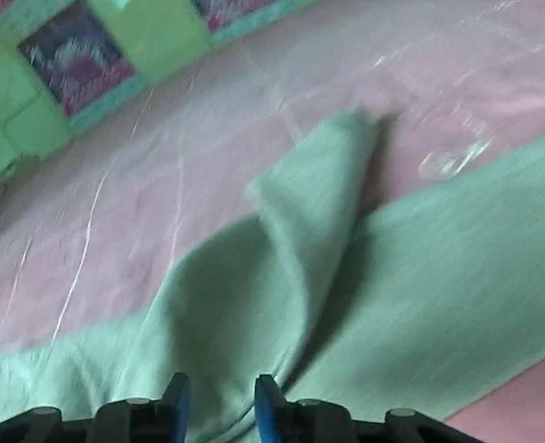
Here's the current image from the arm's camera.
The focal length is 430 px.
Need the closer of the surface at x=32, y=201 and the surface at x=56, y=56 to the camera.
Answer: surface at x=32, y=201
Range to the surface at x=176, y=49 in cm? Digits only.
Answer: 183.7
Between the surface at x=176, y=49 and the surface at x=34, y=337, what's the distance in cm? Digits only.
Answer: 172.7
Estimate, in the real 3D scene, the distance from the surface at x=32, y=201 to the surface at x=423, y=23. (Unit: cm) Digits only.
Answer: 89.6
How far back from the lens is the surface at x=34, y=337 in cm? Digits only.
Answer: 38.5
